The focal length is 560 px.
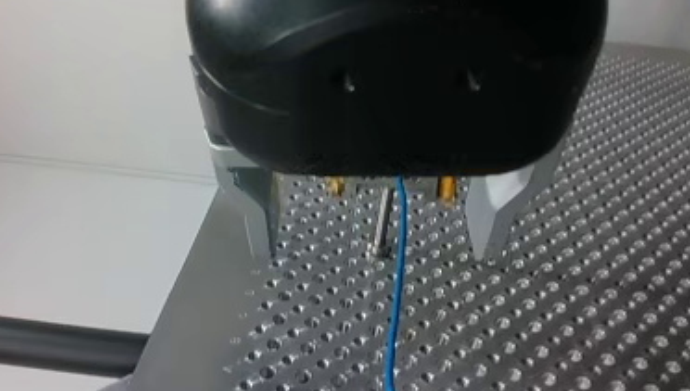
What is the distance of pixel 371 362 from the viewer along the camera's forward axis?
324 millimetres

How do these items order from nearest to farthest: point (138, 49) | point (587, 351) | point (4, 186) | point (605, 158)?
point (587, 351) < point (605, 158) < point (138, 49) < point (4, 186)

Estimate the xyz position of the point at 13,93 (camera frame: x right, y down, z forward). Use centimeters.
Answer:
(-85.7, -26.4, 145.3)

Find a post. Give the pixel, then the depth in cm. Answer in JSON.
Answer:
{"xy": [381, 223], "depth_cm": 39.3}

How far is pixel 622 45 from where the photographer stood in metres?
0.818

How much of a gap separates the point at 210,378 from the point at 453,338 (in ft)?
0.479

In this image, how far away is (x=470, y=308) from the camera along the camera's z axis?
0.367 meters

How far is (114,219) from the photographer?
1439 mm

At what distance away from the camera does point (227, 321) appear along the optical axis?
0.339 meters

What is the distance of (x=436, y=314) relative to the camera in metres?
0.364

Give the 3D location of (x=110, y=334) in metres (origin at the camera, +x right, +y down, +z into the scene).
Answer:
(-0.150, 0.089, 0.356)

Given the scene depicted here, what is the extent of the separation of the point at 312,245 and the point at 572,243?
0.197m

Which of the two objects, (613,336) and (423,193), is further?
(423,193)

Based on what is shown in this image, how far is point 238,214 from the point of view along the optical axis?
1.394 ft

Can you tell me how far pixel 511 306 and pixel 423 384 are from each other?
92 millimetres

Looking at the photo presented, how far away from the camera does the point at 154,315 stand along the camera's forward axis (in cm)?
120.8

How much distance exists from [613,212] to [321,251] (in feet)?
0.814

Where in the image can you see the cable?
[397,310]

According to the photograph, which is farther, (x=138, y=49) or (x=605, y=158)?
(x=138, y=49)
